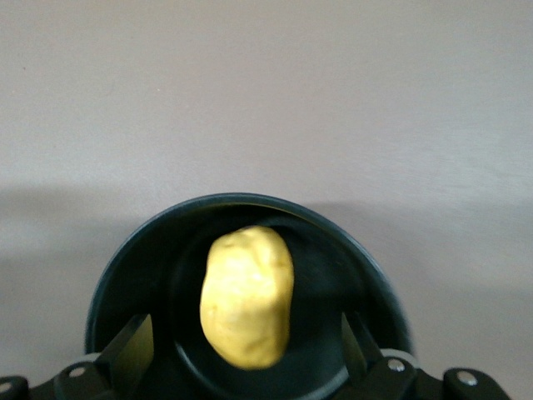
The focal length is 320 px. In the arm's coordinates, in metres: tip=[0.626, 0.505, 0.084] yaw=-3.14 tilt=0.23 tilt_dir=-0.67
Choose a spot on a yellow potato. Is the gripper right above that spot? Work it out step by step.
Yellow potato: pixel (246, 289)
Spot straight below the gripper: (251, 312)
Offset right in the picture ≈ -0.003 m
Offset up in the picture ≈ 0.012 m
Picture right, in the arm's axes = (cos(yaw), sin(yaw)) = (cos(-3.14), sin(-3.14)) = (-1.000, -0.002)
Picture up, in the arm's axes = (-sin(yaw), cos(yaw)) = (0.002, -1.000)
Move = offset right × picture right + offset up × picture up = -0.003 × (-1.000, -0.002) + 0.012 × (0.002, -1.000) = (0.003, -0.012) m
Target = tip + move = (0.626, 0.505) + (0.003, -0.012) = (0.629, 0.493) m
Length of the move = √(0.003² + (-0.012)²) = 0.012 m
Lined up (within 0.02 m)? 0.012 < 0.02, so yes
